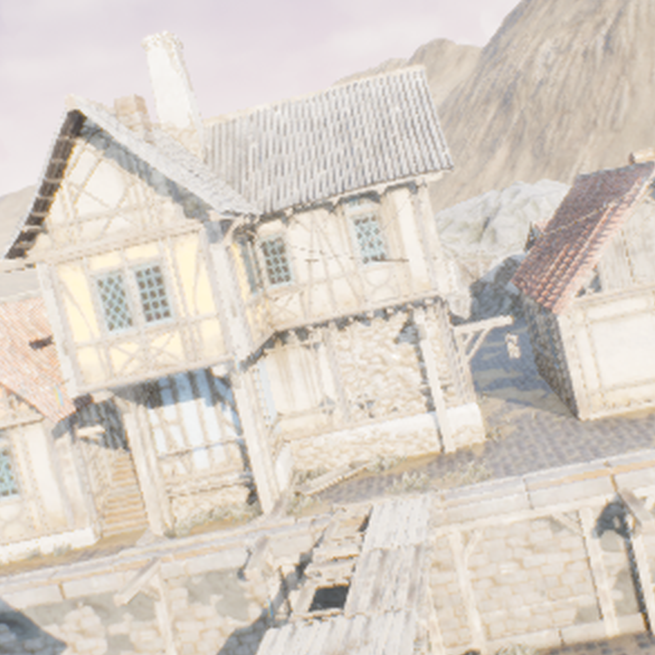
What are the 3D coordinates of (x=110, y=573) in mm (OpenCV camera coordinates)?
(-4734, 5257, 16586)

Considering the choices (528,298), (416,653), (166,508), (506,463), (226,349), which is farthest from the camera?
(528,298)

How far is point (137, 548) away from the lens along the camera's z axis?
16.9 m

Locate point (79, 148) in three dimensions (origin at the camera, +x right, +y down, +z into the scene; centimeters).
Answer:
(-531, -390, 1512)

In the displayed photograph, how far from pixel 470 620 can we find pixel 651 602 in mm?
3683

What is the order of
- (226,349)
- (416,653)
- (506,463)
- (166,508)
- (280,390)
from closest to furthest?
(416,653)
(226,349)
(506,463)
(166,508)
(280,390)

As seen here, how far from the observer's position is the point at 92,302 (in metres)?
15.6

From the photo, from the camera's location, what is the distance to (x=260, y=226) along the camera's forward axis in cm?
1813

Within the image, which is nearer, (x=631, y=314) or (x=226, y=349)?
(x=226, y=349)

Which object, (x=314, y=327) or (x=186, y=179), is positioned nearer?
(x=186, y=179)

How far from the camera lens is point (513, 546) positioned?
15571mm

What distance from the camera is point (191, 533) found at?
1771 cm

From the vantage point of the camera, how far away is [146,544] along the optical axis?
17.0m

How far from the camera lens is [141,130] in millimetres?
15469

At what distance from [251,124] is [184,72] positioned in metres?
2.30

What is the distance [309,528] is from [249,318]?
470cm

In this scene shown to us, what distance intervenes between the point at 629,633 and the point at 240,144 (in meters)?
14.6

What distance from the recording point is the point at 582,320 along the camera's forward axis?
18107 mm

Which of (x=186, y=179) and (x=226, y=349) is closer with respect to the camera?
(x=186, y=179)

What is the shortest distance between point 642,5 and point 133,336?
72494 millimetres

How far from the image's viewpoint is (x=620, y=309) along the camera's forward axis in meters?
18.0

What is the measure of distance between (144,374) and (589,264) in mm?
10597

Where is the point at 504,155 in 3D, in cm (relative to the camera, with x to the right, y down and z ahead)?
(1910, -1887, 7508)
